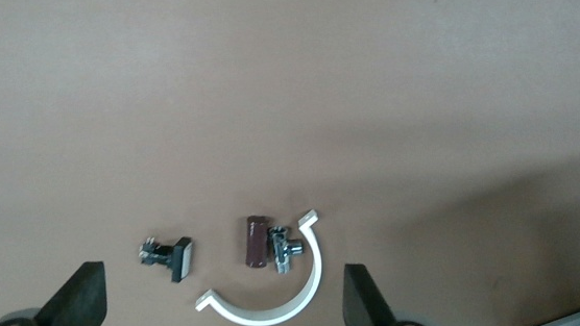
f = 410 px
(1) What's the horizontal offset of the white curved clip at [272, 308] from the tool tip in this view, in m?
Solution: right by 0.041 meters
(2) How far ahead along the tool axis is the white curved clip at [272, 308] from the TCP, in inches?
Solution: 14.3 inches
